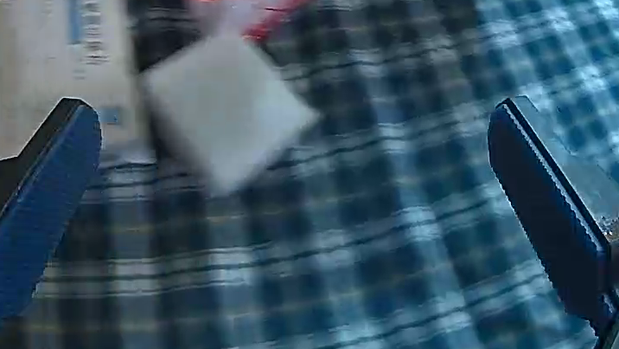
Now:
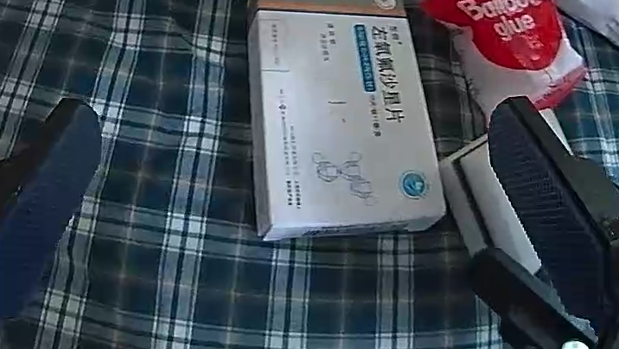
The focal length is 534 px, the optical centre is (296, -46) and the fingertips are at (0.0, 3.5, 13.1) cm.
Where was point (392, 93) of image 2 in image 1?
[94, 43]
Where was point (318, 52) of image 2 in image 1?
[36, 23]
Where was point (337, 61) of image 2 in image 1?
[51, 27]
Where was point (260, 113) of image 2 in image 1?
out of view
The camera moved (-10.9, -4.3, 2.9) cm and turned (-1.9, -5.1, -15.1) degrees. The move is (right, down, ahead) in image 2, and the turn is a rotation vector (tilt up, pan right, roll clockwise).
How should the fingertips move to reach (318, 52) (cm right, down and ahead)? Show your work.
In image 1: (36, 23)
Lens distortion: too large to triangulate
Depth ~ 19.8 cm
Right of the camera = (x - centre x) * depth / focal length = (318 - 296) * 19.8 / 534 = 0.8 cm
Down from the camera = (y - centre y) * depth / focal length = (52 - (-46)) * 19.8 / 534 = 3.6 cm
Offset = (right, down, depth) - fingertips = (0.8, 3.6, 19.8) - (0.0, 3.5, 13.1) = (0.8, 0.1, 6.7) cm
Between the fingers? no
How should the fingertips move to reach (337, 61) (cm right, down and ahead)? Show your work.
In image 1: (51, 27)
Lens distortion: too large to triangulate
Depth ~ 19.8 cm
Right of the camera = (x - centre x) * depth / focal length = (337 - 296) * 19.8 / 534 = 1.5 cm
Down from the camera = (y - centre y) * depth / focal length = (61 - (-46)) * 19.8 / 534 = 4.0 cm
Offset = (right, down, depth) - fingertips = (1.5, 4.0, 19.8) - (0.0, 3.5, 13.1) = (1.5, 0.5, 6.7) cm
Between the fingers? no
